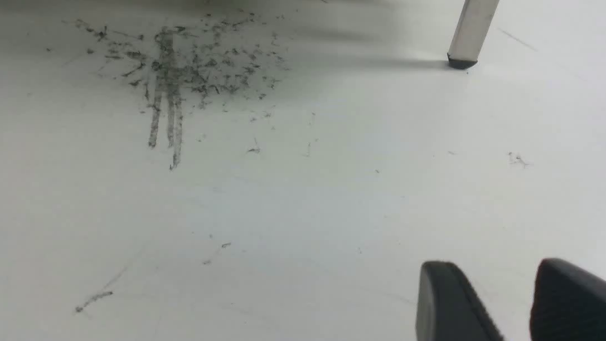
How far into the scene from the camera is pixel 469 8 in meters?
0.361

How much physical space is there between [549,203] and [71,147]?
0.281m

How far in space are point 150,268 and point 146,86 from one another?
0.486 feet

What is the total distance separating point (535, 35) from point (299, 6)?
0.676ft

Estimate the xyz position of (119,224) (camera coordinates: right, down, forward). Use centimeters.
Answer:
(-9.4, 2.8, 25.6)

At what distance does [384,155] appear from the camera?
1.034 ft

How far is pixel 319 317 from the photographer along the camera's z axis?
0.759ft

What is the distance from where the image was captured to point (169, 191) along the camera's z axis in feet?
0.907

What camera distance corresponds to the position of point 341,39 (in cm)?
40.9

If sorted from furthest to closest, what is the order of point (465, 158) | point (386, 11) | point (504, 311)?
point (386, 11), point (465, 158), point (504, 311)

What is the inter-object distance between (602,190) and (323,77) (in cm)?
19.3

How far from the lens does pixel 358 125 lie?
33.3 cm

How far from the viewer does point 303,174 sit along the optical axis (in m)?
0.296

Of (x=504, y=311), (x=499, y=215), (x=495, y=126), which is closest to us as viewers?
(x=504, y=311)

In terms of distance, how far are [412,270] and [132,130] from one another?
18.3 cm

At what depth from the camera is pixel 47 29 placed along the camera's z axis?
0.379 metres

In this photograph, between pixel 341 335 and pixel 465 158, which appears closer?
pixel 341 335

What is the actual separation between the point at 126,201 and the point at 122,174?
21 mm

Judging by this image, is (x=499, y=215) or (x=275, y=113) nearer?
(x=499, y=215)

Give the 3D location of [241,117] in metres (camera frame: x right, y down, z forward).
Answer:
(-0.040, -0.035, 0.328)

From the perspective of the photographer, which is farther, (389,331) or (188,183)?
(188,183)

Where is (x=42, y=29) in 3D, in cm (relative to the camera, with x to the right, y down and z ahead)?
(-19.4, -10.5, 37.8)

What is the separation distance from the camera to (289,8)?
438 millimetres
